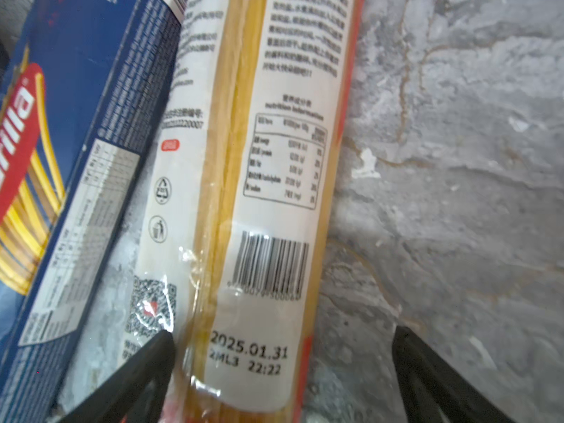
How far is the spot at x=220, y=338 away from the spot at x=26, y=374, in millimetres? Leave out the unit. 115
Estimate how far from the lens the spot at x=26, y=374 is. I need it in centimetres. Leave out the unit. 11.6
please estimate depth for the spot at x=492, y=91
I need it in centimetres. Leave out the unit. 9.8
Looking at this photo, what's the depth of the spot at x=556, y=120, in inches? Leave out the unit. 3.6
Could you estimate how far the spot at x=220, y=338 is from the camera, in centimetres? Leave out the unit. 8.2
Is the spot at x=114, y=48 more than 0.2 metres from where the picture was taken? No.
